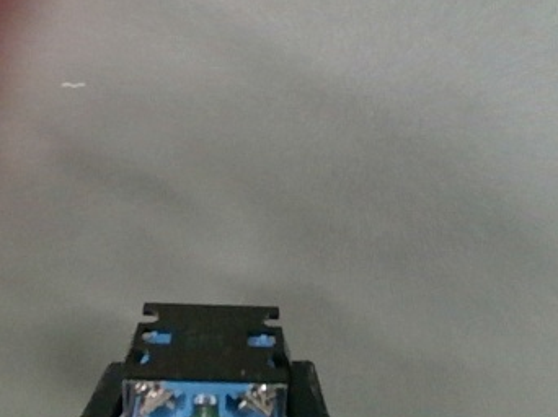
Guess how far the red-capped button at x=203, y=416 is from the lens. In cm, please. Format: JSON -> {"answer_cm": 12.3}
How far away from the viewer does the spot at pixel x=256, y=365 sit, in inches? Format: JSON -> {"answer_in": 5.1}
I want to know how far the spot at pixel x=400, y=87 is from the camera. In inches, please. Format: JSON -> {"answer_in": 7.1}
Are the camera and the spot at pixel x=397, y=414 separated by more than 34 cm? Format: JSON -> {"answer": false}
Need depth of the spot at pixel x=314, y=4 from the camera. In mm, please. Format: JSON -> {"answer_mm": 171}
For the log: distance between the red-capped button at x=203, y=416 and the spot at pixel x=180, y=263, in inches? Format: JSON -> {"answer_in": 3.5}
